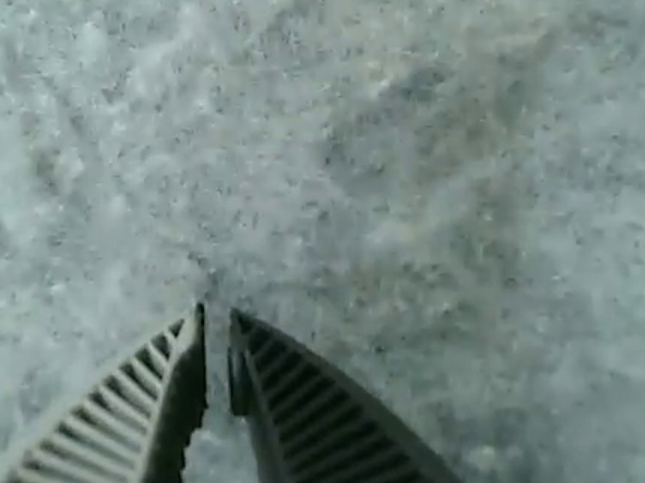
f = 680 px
(1) What distance separates the point at [72, 179] from the camera? Roughly is fine. Write numbers in words.
Solution: Fifteen centimetres.
(2) does the point at [527, 425] sit further than 10 centimetres away from the lens
(yes/no)
Solution: Yes.
(3) If you measured straight from the point at [527, 425] to the point at [248, 291] with a ruler, what would you get? Roughly is fine. Write numbers in words.
Solution: Six centimetres.
(4) What's the depth of the point at [336, 300] in this frame? Roughly is fine. Write numbers in words.
Solution: Fifteen centimetres.
